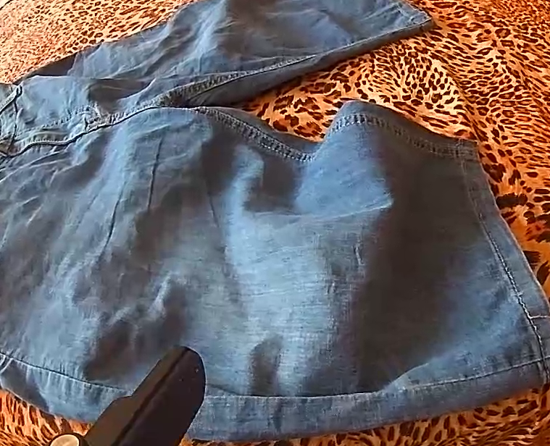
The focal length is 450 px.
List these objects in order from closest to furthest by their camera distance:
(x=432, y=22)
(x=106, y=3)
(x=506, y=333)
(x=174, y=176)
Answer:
(x=506, y=333), (x=174, y=176), (x=432, y=22), (x=106, y=3)

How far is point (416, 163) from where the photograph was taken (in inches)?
11.12

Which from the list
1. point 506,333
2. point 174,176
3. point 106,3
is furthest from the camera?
point 106,3

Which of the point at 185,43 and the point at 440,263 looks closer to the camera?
the point at 440,263

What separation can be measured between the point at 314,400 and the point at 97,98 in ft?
1.14

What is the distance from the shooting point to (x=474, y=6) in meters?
0.47

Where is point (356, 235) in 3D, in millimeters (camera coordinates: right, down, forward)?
(45, 7, 239)

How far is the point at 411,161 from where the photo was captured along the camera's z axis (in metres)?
0.28

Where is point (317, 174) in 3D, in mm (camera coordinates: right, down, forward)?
(28, -32, 294)

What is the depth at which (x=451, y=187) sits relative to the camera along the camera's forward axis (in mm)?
281

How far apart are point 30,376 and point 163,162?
178 mm

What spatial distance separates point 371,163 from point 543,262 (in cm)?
13.0

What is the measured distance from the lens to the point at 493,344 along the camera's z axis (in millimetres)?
200

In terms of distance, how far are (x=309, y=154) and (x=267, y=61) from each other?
13.3cm

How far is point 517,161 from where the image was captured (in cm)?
29.7

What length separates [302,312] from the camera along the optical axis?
0.23 metres

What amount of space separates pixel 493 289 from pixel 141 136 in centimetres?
27.9

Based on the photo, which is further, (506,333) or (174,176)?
(174,176)

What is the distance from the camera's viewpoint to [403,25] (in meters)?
0.44

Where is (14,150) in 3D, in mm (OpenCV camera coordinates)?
(-267, -69, 388)

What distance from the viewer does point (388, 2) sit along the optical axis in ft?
1.56

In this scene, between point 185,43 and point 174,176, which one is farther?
point 185,43

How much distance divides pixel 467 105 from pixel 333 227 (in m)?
0.20
